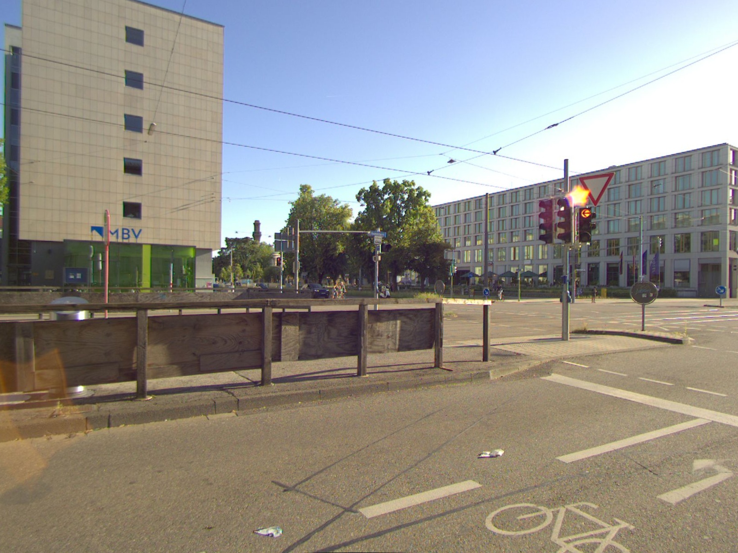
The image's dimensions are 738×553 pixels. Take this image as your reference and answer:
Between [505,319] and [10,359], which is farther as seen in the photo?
[505,319]

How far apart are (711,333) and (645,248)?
77755 millimetres

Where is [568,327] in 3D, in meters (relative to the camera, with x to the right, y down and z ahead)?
(6.16, 1.53, 14.22)

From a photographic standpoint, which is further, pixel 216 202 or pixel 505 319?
pixel 216 202

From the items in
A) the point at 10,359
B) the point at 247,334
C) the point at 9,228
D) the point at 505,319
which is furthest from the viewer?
the point at 9,228

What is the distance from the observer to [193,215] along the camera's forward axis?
3776 centimetres

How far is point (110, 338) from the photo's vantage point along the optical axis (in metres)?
4.86

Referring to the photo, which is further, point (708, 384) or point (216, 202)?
point (216, 202)

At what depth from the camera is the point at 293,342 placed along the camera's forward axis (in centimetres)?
598

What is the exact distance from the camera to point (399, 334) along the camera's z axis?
22.7 ft

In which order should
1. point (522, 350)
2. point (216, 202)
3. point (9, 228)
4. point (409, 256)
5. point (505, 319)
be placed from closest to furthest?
point (522, 350) < point (505, 319) < point (216, 202) < point (9, 228) < point (409, 256)

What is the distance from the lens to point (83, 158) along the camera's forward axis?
3364 cm

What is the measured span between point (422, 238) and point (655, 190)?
47.1 meters

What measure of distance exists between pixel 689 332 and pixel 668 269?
75813 mm

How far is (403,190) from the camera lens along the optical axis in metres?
67.3

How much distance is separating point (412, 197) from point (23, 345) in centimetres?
6641

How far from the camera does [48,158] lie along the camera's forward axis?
1280 inches

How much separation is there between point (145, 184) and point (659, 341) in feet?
118

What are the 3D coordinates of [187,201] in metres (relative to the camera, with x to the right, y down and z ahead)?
(-15.11, -6.00, 37.57)

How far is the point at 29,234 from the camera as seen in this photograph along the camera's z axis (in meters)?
31.9

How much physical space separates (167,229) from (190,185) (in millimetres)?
4114

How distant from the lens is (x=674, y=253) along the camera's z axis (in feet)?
251

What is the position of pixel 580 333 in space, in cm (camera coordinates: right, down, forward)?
(558, 145, 1214)
